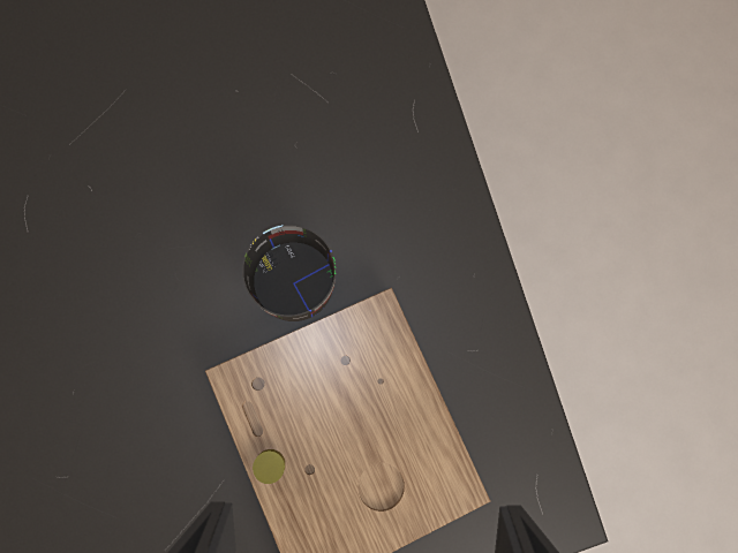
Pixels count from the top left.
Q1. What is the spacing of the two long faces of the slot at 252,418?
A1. Approximately 0.7 centimeters.

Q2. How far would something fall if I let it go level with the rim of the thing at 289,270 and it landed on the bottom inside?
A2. Approximately 4.7 centimeters.

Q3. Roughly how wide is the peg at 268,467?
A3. Approximately 2.1 centimeters.

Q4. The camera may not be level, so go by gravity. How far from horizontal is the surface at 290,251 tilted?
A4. Approximately 0 degrees.

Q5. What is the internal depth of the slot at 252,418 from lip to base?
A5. Approximately 0.5 centimeters.

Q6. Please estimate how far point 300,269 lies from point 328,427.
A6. Approximately 11.8 centimeters.

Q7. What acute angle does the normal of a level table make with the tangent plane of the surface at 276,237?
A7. Approximately 1 degree.

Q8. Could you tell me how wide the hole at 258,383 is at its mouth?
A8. Approximately 0.9 centimeters.

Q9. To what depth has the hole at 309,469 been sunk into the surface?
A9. Approximately 0.4 centimeters.

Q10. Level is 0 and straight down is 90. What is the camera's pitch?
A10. Approximately 80 degrees.

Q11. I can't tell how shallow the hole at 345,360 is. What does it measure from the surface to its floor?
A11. Approximately 0.5 centimeters.

